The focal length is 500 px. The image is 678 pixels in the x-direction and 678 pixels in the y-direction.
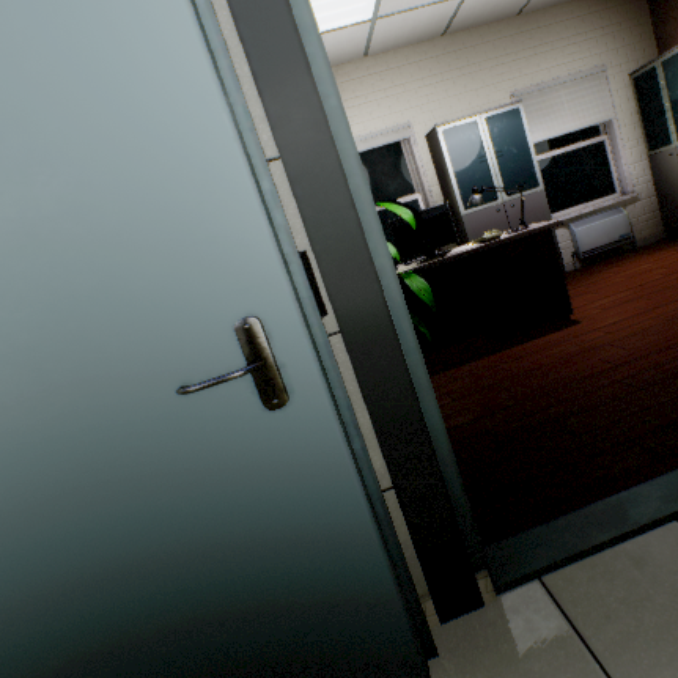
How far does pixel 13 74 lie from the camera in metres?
1.12

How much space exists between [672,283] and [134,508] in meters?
4.62

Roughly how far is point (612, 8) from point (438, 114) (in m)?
2.70

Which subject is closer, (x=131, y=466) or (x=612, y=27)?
(x=131, y=466)

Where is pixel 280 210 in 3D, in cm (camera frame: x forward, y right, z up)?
(120, -13, 31)

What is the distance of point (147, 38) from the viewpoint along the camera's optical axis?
1.09m

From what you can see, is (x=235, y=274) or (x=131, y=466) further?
(x=131, y=466)

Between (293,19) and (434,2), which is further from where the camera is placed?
(434,2)

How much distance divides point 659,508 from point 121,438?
5.40 ft

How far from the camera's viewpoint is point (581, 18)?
235 inches

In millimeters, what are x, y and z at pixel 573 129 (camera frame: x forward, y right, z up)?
(6112, 3053, 2723)

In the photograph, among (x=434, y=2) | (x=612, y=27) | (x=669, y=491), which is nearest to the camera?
(x=669, y=491)

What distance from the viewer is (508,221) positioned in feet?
19.0

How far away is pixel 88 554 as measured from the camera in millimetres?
1309

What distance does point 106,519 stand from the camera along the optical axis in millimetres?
1291

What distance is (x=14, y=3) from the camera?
3.59 ft

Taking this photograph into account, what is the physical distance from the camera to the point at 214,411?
1.23 meters

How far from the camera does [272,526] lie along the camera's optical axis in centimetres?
128

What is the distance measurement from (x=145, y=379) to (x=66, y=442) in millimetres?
236

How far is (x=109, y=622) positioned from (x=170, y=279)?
2.83 feet

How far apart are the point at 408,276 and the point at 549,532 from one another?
209 cm

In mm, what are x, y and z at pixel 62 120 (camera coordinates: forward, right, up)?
(1130, -574, 465)

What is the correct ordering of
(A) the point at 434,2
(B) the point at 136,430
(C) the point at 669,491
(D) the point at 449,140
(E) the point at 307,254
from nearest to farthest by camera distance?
(B) the point at 136,430 < (E) the point at 307,254 < (C) the point at 669,491 < (A) the point at 434,2 < (D) the point at 449,140
